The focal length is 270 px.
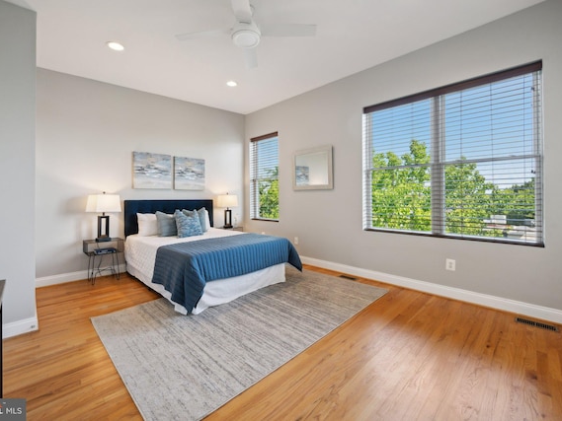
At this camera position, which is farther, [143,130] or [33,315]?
[143,130]

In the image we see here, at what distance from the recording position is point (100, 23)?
2.58 metres

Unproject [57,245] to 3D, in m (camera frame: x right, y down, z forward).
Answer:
(-2.97, 0.46, 3.51)

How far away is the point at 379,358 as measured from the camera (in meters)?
1.95

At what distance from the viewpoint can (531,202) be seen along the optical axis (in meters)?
2.63

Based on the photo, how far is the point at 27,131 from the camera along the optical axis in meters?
2.28

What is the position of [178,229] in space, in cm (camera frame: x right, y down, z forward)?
(-146, 26, 379)

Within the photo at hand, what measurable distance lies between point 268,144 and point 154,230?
2.61 m

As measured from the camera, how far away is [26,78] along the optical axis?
7.49 feet

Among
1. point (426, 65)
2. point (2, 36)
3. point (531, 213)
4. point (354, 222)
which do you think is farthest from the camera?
point (354, 222)

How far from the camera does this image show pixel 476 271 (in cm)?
290

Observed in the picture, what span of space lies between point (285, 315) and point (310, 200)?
2.25 meters

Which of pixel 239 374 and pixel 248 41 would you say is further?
pixel 248 41

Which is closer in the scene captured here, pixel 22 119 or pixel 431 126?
pixel 22 119

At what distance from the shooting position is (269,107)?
509cm

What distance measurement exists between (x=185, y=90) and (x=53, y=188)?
7.53ft

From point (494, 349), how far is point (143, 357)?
2.59 metres

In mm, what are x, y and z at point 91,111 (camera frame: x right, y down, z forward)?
(-2674, -1392, 3737)

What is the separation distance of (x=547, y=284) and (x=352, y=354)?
2.01 m

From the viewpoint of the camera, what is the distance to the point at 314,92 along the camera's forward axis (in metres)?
4.32

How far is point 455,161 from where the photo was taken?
306cm

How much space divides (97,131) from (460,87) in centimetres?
465

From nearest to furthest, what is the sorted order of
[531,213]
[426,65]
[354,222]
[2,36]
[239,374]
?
[239,374] < [2,36] < [531,213] < [426,65] < [354,222]
